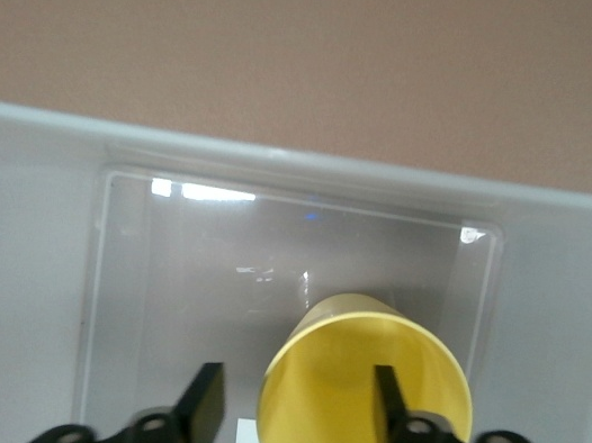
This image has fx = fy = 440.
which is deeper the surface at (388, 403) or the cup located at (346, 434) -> Given the surface at (388, 403) and the cup located at (346, 434), the farther one from the lens is the cup located at (346, 434).
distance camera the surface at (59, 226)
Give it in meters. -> From the viewpoint of this photo, the surface at (59, 226) is 0.223 m away.
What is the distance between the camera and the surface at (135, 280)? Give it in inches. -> From the lens, the surface at (135, 280) is about 9.5 in away.
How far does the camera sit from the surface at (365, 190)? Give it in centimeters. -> From where the picture was taken, the surface at (365, 190) is about 22.4 cm away.
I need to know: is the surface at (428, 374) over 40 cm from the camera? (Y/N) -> N
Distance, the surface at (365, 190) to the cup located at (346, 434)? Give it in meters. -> Measured in 3D, the distance from the surface at (365, 190) to the cup located at (346, 434) is 0.118 m.
